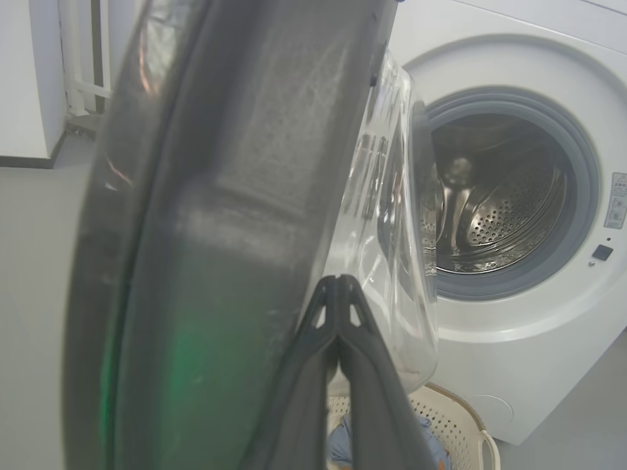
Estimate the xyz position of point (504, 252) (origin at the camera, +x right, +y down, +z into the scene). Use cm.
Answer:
(32.0, 3.1, 51.9)

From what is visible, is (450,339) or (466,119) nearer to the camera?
(466,119)

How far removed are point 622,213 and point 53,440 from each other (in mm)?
915

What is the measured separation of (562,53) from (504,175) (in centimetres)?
17.5

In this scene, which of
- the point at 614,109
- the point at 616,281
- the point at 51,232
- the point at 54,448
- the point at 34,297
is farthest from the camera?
the point at 51,232

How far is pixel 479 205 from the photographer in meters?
0.509

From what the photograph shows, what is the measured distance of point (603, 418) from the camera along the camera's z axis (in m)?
0.736

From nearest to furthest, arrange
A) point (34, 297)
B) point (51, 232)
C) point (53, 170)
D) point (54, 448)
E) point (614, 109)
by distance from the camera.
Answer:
point (614, 109)
point (54, 448)
point (34, 297)
point (51, 232)
point (53, 170)

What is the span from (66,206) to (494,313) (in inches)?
49.98

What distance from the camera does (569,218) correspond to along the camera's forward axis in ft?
1.426

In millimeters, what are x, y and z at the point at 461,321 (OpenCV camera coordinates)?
(263, 155, 561)

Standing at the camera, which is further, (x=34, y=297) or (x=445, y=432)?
(x=34, y=297)

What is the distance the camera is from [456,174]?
0.498m

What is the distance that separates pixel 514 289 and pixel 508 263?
43mm

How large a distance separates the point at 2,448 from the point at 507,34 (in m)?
0.920

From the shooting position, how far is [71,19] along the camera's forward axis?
4.828ft

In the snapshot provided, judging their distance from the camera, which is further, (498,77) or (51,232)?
(51,232)

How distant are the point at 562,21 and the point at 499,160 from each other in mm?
184

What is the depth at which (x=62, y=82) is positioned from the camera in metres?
1.516

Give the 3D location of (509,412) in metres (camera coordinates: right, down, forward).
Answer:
(0.372, 0.340, 0.588)

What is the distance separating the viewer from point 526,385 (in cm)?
55.0

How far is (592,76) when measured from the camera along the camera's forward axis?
0.351 m

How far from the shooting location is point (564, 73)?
0.362 m
